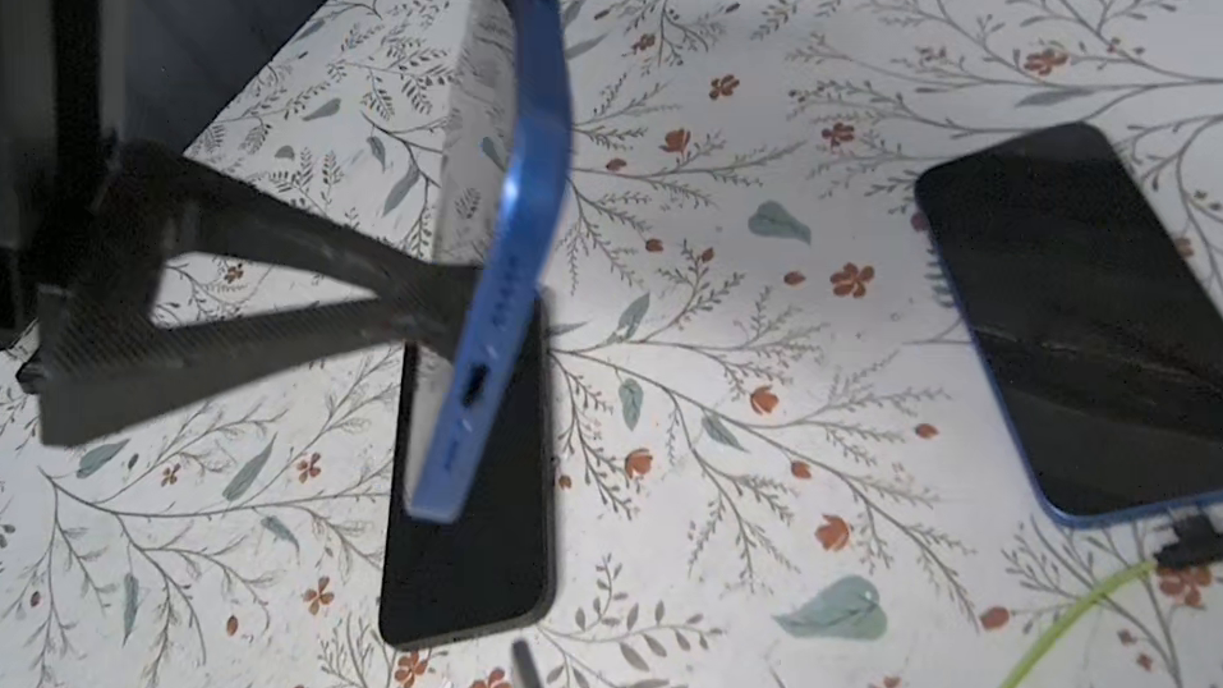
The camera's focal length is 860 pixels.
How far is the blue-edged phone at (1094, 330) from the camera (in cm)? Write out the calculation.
Real span ≈ 7.2 cm
Opposite edges: (990, 375), (1202, 285)
Span in the image = √((1202 - 990)² + (375 - 285)²) = 230 px
Depth = focal length · real span / span in the image = 860 · 7.2 / 230 = 26.9 cm
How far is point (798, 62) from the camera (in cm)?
43.7
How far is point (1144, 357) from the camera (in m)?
0.276
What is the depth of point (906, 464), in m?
0.293
